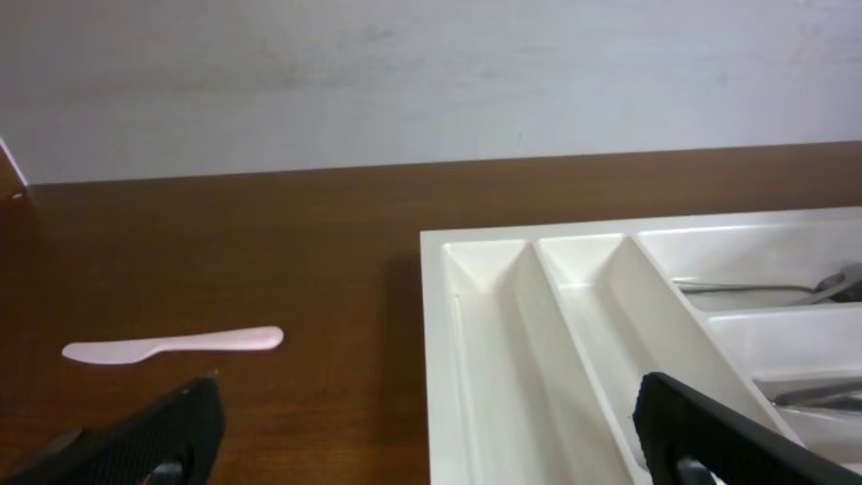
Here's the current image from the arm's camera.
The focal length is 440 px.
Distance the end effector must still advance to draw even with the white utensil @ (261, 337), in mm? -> 203 mm
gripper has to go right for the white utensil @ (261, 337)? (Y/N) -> N
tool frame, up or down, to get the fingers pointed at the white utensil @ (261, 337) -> down
